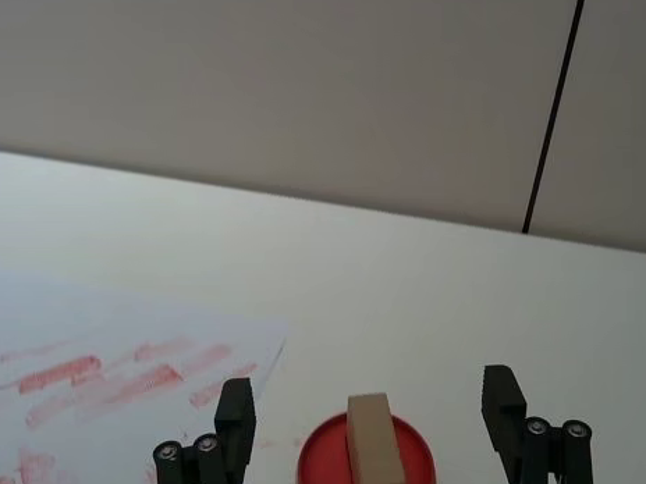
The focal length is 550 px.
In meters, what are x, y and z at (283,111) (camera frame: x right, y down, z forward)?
(-0.030, -0.100, 0.425)

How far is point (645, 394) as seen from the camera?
0.30 m

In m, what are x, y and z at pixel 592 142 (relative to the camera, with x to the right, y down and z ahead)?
(0.184, -0.068, 0.365)

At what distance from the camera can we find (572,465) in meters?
0.14

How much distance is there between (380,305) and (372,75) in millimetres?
162

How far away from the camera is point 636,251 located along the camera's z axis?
40.1 cm

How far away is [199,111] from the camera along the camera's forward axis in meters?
0.45

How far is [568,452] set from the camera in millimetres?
139

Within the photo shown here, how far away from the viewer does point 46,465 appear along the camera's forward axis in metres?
0.27

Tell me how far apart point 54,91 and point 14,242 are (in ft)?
0.47

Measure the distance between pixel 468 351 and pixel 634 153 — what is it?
7.07 inches

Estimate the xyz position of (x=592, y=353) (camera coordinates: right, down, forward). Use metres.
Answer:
(0.164, 0.068, 0.323)

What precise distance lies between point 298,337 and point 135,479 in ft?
0.39

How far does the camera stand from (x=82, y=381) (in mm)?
314

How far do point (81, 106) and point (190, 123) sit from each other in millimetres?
102

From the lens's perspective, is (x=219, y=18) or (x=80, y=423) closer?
(x=80, y=423)

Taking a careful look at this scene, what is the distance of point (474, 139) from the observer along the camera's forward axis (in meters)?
0.39

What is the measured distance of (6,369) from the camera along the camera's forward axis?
0.32 metres

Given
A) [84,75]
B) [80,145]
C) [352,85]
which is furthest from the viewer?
[80,145]

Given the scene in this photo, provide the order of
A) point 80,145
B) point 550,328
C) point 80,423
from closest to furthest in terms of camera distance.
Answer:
point 80,423 < point 550,328 < point 80,145

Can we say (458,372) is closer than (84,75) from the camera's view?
Yes

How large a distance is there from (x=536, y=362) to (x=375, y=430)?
0.450ft

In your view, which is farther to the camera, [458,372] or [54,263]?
[54,263]
